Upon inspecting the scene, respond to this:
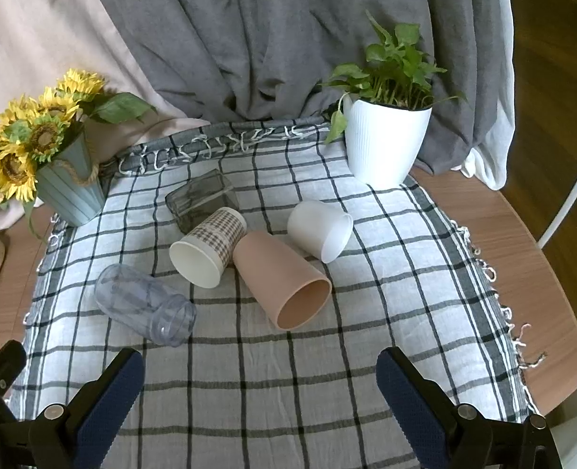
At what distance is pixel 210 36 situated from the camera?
400 millimetres

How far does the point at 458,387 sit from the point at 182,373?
31.7 centimetres

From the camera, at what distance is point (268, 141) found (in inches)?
22.16

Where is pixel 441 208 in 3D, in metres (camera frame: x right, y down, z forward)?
(0.262, -0.049, 0.452)

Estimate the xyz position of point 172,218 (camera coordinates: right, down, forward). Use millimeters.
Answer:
(-187, -28, 449)

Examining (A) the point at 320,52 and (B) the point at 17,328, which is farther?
(A) the point at 320,52

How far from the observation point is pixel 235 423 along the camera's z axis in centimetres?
24.8

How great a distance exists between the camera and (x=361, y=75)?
33.5cm

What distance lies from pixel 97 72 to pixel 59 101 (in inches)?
3.85

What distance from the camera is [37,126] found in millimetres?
274

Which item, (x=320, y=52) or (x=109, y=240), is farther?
(x=320, y=52)

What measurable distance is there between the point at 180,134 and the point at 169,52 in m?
0.184

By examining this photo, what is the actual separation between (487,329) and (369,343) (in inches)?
6.65

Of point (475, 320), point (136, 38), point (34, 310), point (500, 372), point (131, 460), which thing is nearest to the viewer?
point (131, 460)

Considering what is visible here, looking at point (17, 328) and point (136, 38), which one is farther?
point (136, 38)

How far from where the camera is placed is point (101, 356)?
292 millimetres

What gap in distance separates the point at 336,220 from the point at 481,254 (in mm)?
255

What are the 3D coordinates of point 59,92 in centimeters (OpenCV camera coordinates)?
(-34.9, -24.3, 31.7)

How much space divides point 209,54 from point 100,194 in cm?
33.1

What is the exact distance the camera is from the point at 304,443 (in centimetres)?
23.4

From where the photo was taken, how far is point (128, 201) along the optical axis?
1.603 feet

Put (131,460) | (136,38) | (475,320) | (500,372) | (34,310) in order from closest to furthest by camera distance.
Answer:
(131,460), (500,372), (475,320), (34,310), (136,38)

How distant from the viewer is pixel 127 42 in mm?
417
